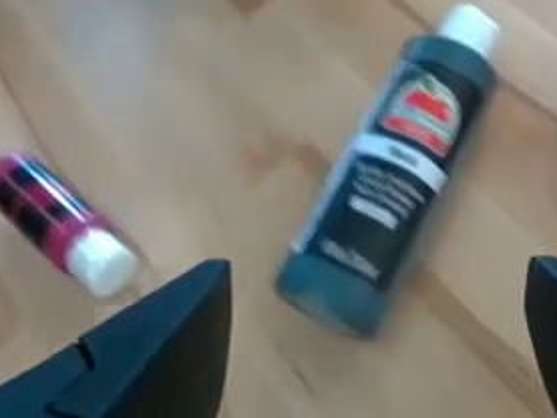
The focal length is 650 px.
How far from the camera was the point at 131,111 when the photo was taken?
0.391 m

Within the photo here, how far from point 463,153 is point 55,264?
209 mm

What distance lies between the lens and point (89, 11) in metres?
0.440

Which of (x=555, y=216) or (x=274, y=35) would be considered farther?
(x=274, y=35)

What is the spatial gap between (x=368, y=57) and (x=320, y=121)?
0.047 meters

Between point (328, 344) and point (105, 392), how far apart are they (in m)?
0.239

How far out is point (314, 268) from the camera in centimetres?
26.4

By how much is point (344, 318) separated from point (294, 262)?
32 millimetres

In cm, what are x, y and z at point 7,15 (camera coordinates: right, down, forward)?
(-18.8, -13.6, 46.4)

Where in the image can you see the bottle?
(393, 169)

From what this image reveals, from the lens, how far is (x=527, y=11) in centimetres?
33.5

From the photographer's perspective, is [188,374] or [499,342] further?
[499,342]

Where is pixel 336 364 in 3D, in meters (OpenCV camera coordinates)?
(0.027, 0.069, 0.293)

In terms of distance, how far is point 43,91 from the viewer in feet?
1.382

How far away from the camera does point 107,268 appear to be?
32.3 centimetres

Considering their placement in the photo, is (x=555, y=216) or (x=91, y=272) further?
(x=91, y=272)

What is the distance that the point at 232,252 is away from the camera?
1.089ft

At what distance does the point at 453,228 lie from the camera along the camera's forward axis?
301 millimetres
